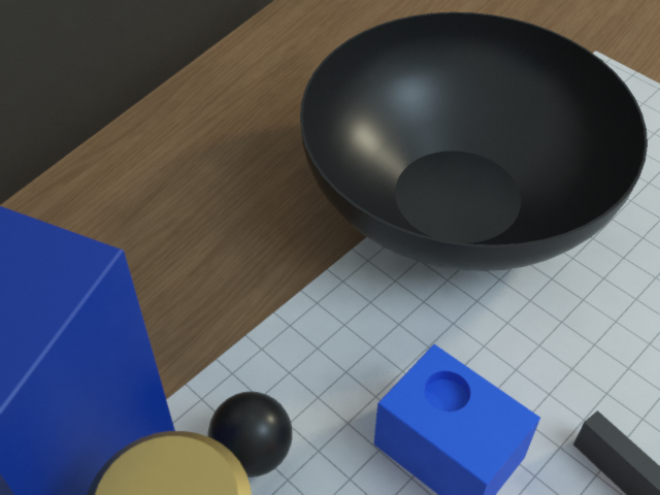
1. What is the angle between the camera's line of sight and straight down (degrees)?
39 degrees.
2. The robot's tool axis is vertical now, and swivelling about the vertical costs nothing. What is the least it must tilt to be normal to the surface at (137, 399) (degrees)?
90 degrees.
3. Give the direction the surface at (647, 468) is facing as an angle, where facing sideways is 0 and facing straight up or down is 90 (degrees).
90 degrees.
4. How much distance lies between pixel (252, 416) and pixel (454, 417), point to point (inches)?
3.6 in.
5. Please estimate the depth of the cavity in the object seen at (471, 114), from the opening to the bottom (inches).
2.6 in.
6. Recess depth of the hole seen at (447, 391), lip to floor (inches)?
0.3 in.
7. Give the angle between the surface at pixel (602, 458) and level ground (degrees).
90 degrees.
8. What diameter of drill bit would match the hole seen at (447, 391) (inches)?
0.8 in.
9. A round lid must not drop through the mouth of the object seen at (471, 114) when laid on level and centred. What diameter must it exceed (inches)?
7.4 in.
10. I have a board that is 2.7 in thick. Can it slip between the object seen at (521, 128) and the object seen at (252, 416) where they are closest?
Yes.
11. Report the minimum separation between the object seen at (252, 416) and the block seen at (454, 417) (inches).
1.6 in.
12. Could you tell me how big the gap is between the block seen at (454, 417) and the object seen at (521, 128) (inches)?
1.8 in.
